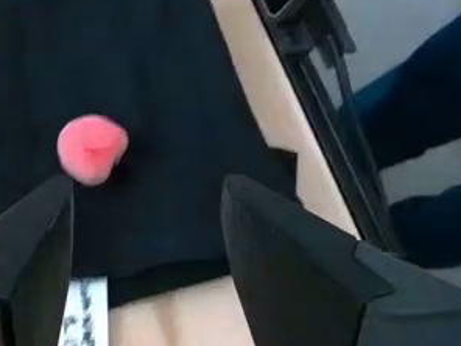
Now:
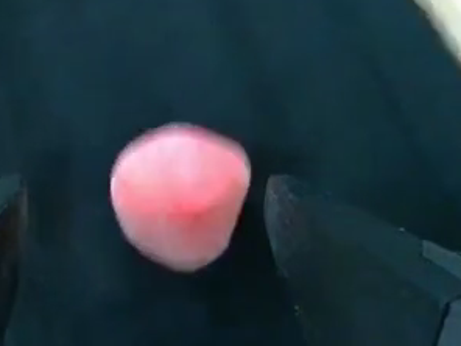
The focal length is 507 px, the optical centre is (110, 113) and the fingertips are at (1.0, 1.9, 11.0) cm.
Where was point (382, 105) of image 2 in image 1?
[205, 124]
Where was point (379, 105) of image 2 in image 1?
[203, 124]
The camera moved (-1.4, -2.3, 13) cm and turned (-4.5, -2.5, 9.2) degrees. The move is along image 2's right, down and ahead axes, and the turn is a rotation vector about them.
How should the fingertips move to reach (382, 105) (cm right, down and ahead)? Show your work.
Same point in image 1: (205, 124)
Lens distortion: small
With the camera's turn undone = (205, 124) rotated by (4.5, 2.5, -9.2) degrees = (226, 67)
Parallax in x = 226 - 382 = -156 px
Pixels from centre = 226 - 110 = 116 px
Depth = (focal length * move right - pixels from centre * move ahead) / parallax = (507 * (-1.4) - 116 * 13) / (-156) = (-709.8 - 1508) / (-156) = -2217.8 / (-156) = 14.2 cm
Right of the camera = (x - centre x) * depth / focal length = (382 - 110) * 14.2 / 507 = 7.6 cm
Down from the camera = (y - centre y) * depth / focal length = (105 - 113) * 14.2 / 507 = -0.2 cm
From the fingertips = (right, down, depth) - fingertips = (7.6, -0.2, 14.2) - (1.0, 1.9, 11.0) = (6.6, -2.1, 3.2) cm
Would closing now pinch that exact spot? no
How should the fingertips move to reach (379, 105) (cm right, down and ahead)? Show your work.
Same point in image 1: (203, 124)
Lens distortion: small
With the camera's turn undone = (203, 124) rotated by (4.5, 2.5, -9.2) degrees = (224, 67)
Parallax in x = 224 - 379 = -155 px
Pixels from centre = 224 - 110 = 114 px
Depth = (focal length * move right - pixels from centre * move ahead) / parallax = (507 * (-1.4) - 114 * 13) / (-155) = (-709.8 - 1482) / (-155) = -2191.8 / (-155) = 14.1 cm
Right of the camera = (x - centre x) * depth / focal length = (379 - 110) * 14.1 / 507 = 7.5 cm
Down from the camera = (y - centre y) * depth / focal length = (105 - 113) * 14.1 / 507 = -0.2 cm
From the fingertips = (right, down, depth) - fingertips = (7.5, -0.2, 14.1) - (1.0, 1.9, 11.0) = (6.5, -2.1, 3.1) cm
Would closing now pinch that exact spot? no
